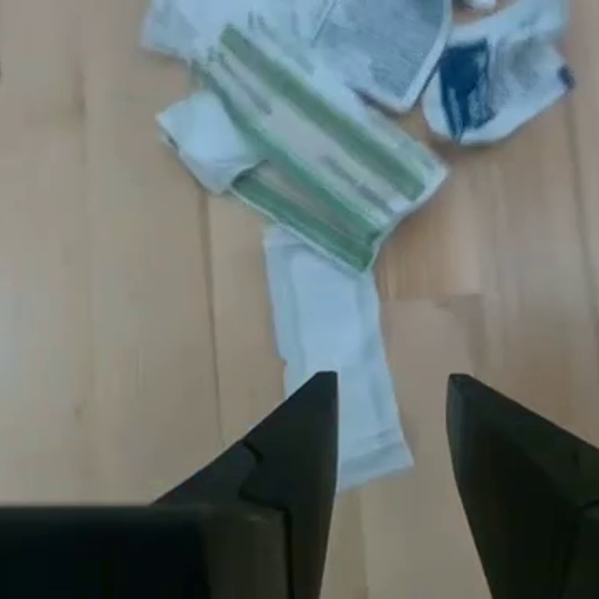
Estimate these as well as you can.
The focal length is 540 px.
the long pale wrapper horizontal side vs hand: left
L/R of the green-striped packet w.r.t. gripper: left
wrist image vertical delta from the gripper axis to the green-striped packet: up by 3.8cm
forward distance from the gripper tips along the gripper's axis to the green-striped packet: 8.0cm
